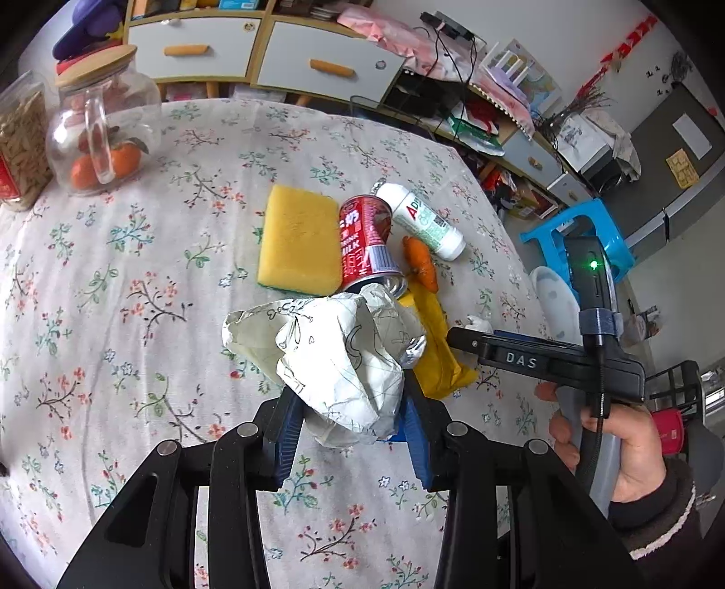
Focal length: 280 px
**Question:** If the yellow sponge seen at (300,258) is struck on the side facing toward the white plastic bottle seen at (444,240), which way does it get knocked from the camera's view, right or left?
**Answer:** left

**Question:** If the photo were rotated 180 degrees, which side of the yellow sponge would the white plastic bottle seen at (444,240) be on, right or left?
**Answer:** left

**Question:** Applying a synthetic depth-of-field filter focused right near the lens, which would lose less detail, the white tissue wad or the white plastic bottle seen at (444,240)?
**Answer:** the white tissue wad

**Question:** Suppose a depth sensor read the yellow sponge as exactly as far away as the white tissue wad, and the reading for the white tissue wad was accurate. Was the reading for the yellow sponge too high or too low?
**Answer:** too low

